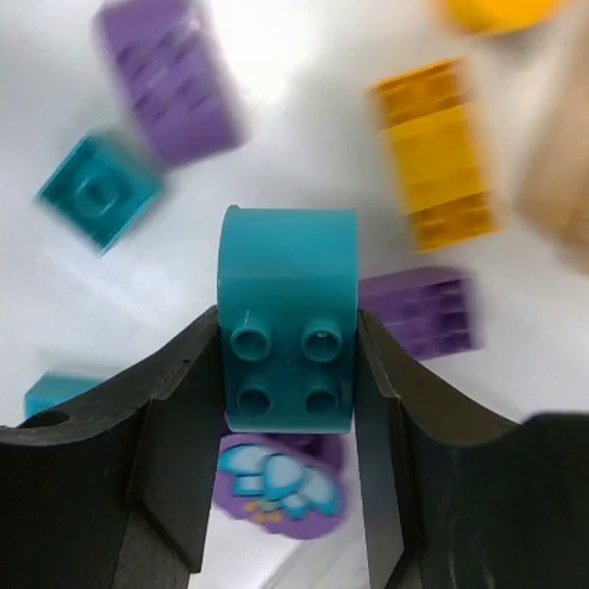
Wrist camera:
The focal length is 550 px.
Input: Seen by the camera, which item is not farther left, the small teal brick at (288, 263) or the purple brick at (157, 42)?
[A] the small teal brick [B] the purple brick
Output: [A]
Input: Working up from the photo's lower edge, would the purple brick at (157, 42) be met later than the small teal brick at (288, 263)?
[A] yes [B] no
Output: [A]
Input: Does a push to the left in the image carry the small teal brick at (288, 263) away from or toward the purple brick at (157, 42)?
[A] toward [B] away from
Output: [A]
